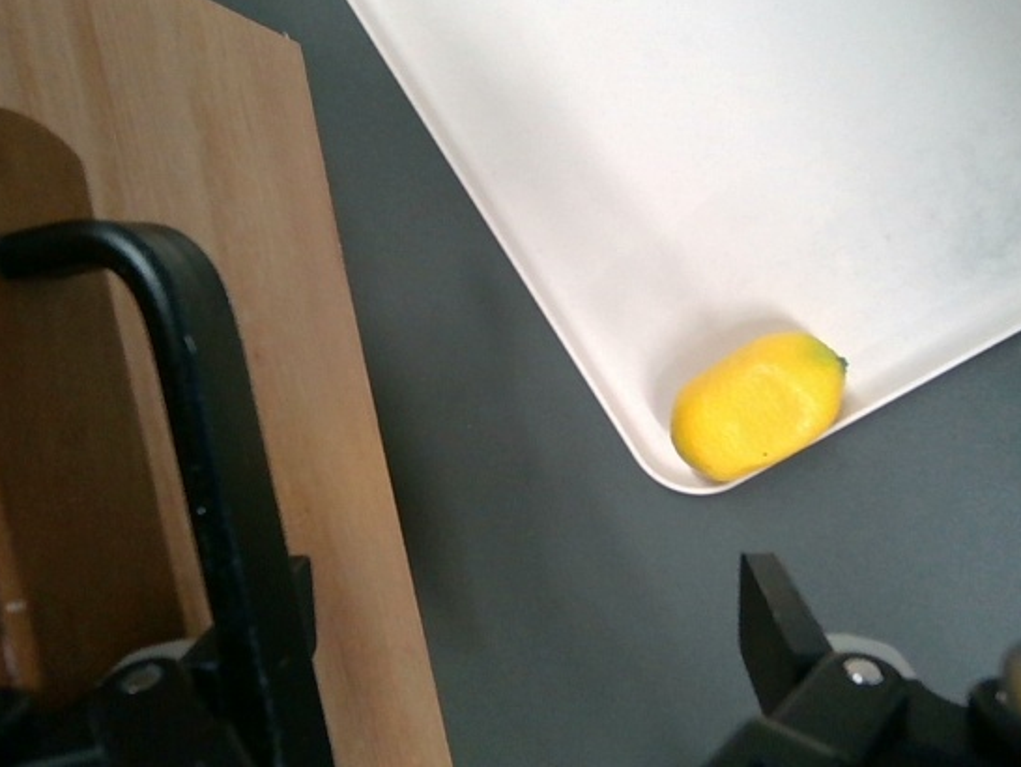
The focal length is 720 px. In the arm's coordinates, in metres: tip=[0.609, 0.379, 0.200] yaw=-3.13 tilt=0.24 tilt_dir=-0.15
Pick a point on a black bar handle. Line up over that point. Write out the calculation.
Black bar handle: at (268, 678)
Going straight down, the gripper lands at: (651, 385)
Offset right in the image ≈ -0.021 m
Offset up in the image ≈ 0.006 m (as if seen from straight overhead; perspective puts the point's pixel below the landing spot)
Image right, in the arm's axes = (cos(yaw), sin(yaw)) = (cos(-3.13), sin(-3.13)) = (-1.000, -0.012)
Image up, in the arm's axes = (-sin(yaw), cos(yaw)) = (0.012, -1.000)
Move = offset right × image right + offset up × image up = -0.021 × (-1.000, -0.012) + 0.006 × (0.012, -1.000) = (0.021, -0.006) m
Target = tip + move = (0.609, 0.379) + (0.021, -0.006) = (0.630, 0.373) m
Length of the move = √(0.021² + (-0.006)²) = 0.022 m
Already lined up (within 0.02 m)? 0.022 ≥ 0.02, so no
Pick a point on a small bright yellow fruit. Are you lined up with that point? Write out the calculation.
Small bright yellow fruit: at (767, 401)
Going straight down, the gripper lands at: (651, 385)
Offset right in the image ≈ 0.055 m
Offset up in the image ≈ 0.002 m
Image right, in the arm's axes = (cos(yaw), sin(yaw)) = (cos(-3.13), sin(-3.13)) = (-1.000, -0.012)
Image up, in the arm's axes = (-sin(yaw), cos(yaw)) = (0.012, -1.000)
Move = offset right × image right + offset up × image up = 0.055 × (-1.000, -0.012) + 0.002 × (0.012, -1.000) = (-0.055, -0.003) m
Target = tip + move = (0.609, 0.379) + (-0.055, -0.003) = (0.554, 0.376) m
Length of the move = √((-0.055)² + (-0.003)²) = 0.055 m
Lined up (within 0.02 m)? 0.055 ≥ 0.02, so no
